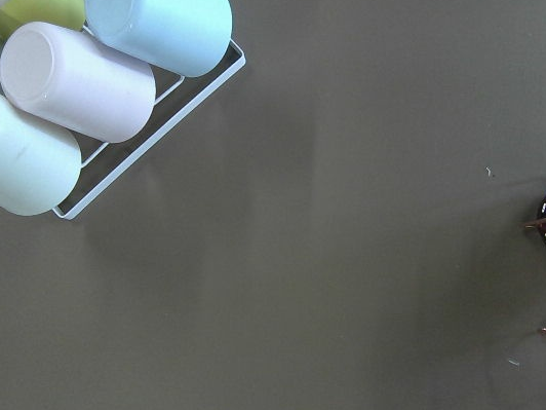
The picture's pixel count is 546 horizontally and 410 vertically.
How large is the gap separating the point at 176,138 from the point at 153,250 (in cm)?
10.8

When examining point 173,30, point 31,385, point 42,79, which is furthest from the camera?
point 31,385

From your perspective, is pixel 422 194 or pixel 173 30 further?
pixel 422 194

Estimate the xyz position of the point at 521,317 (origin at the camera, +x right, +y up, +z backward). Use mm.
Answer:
(213, -96, -404)

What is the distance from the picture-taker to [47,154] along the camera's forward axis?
0.34 metres

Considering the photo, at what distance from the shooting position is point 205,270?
1.420 ft

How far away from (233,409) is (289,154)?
0.758ft

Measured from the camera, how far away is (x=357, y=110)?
446 mm

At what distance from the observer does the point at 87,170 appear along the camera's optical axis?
0.46 meters

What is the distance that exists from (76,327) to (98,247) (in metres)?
0.07

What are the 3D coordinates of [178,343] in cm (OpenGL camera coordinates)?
(-8.4, -12.3, -42.4)

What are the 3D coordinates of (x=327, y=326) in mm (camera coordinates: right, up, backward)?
(48, -106, -416)

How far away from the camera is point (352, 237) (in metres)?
0.43

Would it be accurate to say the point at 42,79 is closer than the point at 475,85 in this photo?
Yes

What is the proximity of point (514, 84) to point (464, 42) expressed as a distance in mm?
61

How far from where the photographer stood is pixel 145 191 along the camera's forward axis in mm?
450

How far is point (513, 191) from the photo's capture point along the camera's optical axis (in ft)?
1.38

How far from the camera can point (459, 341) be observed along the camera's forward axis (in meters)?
0.41

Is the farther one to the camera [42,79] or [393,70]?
[393,70]

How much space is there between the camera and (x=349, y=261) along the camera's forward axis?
1.389 feet

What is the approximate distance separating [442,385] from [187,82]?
35.8 cm

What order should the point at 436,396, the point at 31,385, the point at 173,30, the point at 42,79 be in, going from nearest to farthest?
1. the point at 42,79
2. the point at 173,30
3. the point at 436,396
4. the point at 31,385

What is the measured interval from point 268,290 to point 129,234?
0.14 meters
